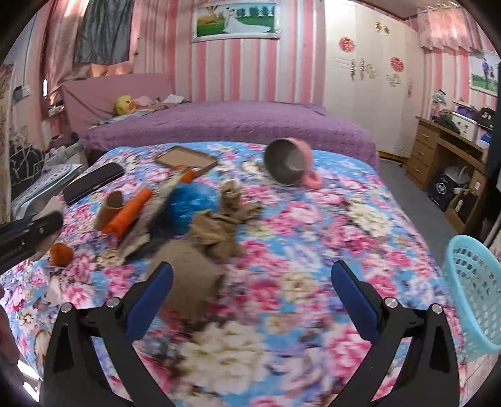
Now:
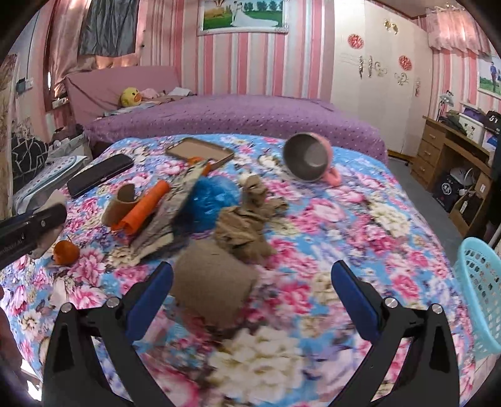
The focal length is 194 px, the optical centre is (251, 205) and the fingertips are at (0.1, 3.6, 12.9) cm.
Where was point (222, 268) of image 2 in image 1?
[193, 267]
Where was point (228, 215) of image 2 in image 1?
[201, 218]
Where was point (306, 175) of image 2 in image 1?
[286, 179]
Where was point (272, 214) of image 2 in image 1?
[247, 217]
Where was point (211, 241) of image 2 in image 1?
[185, 241]
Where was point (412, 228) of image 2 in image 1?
[393, 228]
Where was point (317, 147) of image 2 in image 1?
[297, 151]
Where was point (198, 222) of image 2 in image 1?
[177, 225]
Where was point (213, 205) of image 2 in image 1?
[189, 209]
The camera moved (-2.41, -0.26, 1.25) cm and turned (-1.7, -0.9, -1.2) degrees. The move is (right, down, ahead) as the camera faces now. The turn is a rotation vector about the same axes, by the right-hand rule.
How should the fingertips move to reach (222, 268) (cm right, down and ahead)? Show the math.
Same point in image 1: (193, 267)
Lens distortion: too large to triangulate
Depth by eye ≈ 12.2 cm
Right of the camera ≈ -1.9 cm
Down from the camera ≈ 4.1 cm
From the fingertips = (right, down, depth) - fingertips = (-1.9, 4.1, 12.2) - (0.1, 3.6, 12.9) = (-2.0, 0.5, -0.7) cm
Would the fingertips close on that exact spot? maybe
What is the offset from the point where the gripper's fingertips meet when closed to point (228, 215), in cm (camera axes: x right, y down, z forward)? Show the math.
Same point in image 1: (201, 218)
Lens distortion: small
Corrected for the turn = (201, 218) rotated by (1.7, 0.9, 1.2) degrees = (204, 211)
Parallax in x = 204 - 228 = -24 px
Pixels from centre = 204 - 251 = -47 px
Depth = (focal length · move right - pixels from centre · move ahead) / parallax = (194 · (-2.41) - (-47) · 1.25) / (-24) = (-467.54 - (-58.75)) / (-24) = -408.79 / (-24) = 17.0 cm
Right of the camera = (x - centre x) · depth / focal length = (228 - 251) · 17.0 / 194 = -2.0 cm
Down from the camera = (y - centre y) · depth / focal length = (215 - 205) · 17.0 / 194 = 0.9 cm
From the fingertips = (right, down, depth) - fingertips = (-2.0, 0.9, 17.0) - (0.1, 3.6, 12.9) = (-2.1, -2.7, 4.1) cm
Would the fingertips close on that exact spot? no
